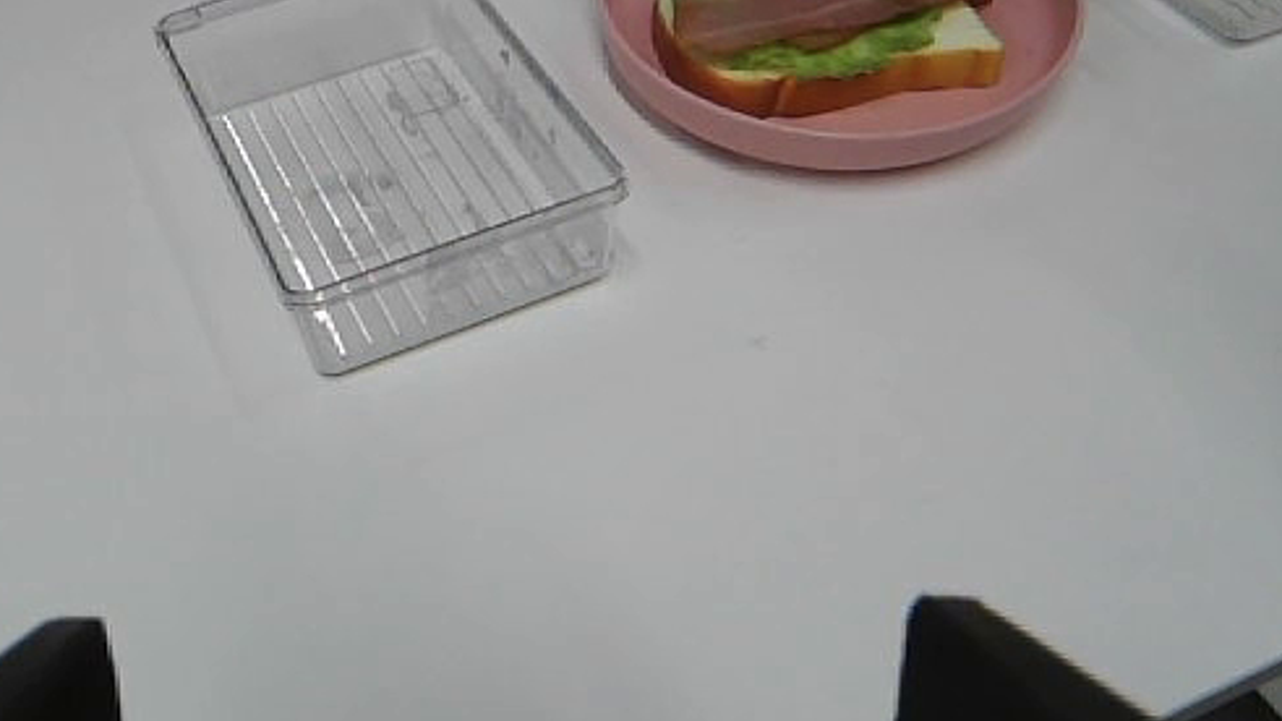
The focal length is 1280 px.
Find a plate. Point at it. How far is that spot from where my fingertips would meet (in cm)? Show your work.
Where the fingertips would meet: at (498, 697), depth: about 12.1 cm
Plate: at (907, 129), depth: about 54.4 cm
Ahead = object depth - fingertip depth = 54.4 - 12.1 = 42.3 cm
Right of the fingertips: about 17.2 cm
Down from the fingertips: about -12.8 cm
Total distance = sqrt(ahead^2 + right^2 + down^2) = sqrt(42.3^2 + 17.2^2 + (-12.8)^2) = 47.4 cm
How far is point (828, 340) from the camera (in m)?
0.475
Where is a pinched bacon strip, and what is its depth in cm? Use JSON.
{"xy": [821, 3], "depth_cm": 55.7}
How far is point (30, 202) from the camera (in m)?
0.548
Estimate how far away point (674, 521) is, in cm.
42.6
